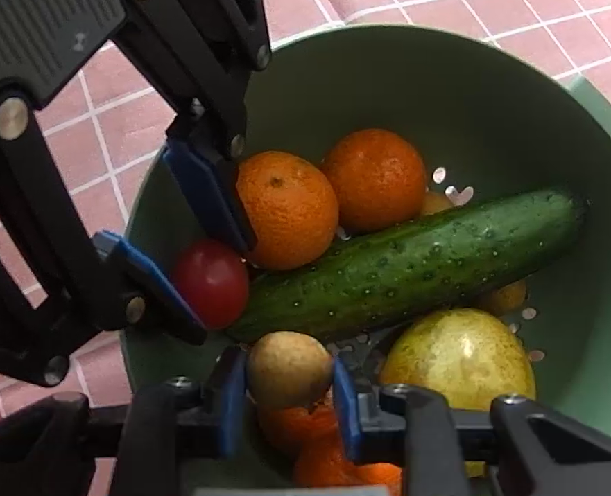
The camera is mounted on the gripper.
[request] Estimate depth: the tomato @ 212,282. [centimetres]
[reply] 16.4
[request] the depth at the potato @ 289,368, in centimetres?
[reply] 14.0
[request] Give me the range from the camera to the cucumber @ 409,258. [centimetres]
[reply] 19.1
